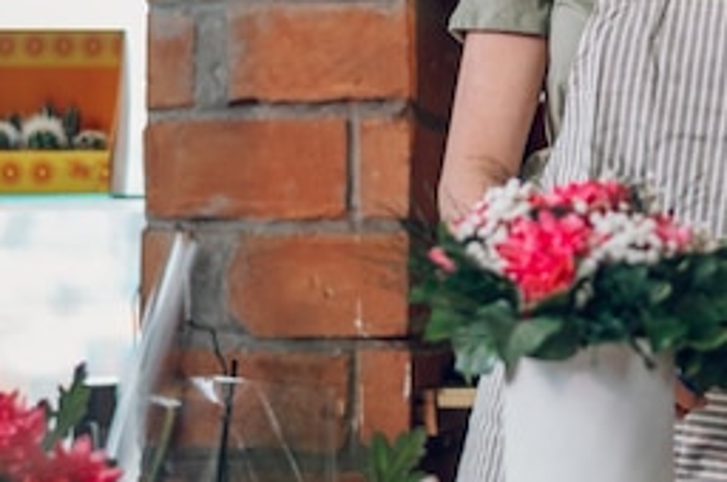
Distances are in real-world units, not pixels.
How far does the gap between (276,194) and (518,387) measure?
4.56ft

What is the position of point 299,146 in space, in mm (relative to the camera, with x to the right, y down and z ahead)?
(-76, -114, 2970)

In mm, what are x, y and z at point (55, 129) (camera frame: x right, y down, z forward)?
(-393, -143, 3180)

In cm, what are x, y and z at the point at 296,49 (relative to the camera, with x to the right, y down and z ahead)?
(-8, -23, 298)

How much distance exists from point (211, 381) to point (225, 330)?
107mm

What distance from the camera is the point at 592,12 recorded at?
2.20 m

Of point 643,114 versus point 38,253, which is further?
point 38,253

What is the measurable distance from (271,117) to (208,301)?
23 centimetres

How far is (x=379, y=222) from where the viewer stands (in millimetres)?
2939

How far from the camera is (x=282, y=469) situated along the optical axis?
9.32 feet

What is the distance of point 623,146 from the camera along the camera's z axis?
2214mm

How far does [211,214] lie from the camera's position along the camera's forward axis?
2.99m

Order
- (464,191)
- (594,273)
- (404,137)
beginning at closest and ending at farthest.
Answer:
(594,273) → (464,191) → (404,137)

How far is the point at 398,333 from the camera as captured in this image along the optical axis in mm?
2950

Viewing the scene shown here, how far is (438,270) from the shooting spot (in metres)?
1.62

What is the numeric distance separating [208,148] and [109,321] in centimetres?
45

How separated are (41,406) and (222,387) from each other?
1284mm

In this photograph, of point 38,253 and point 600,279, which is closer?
point 600,279

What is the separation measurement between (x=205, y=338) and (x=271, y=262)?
0.12 m

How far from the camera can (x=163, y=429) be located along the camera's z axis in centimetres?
288

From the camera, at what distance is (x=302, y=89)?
297cm

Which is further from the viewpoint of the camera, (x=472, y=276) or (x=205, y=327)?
(x=205, y=327)

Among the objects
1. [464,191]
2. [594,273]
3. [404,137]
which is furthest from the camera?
[404,137]
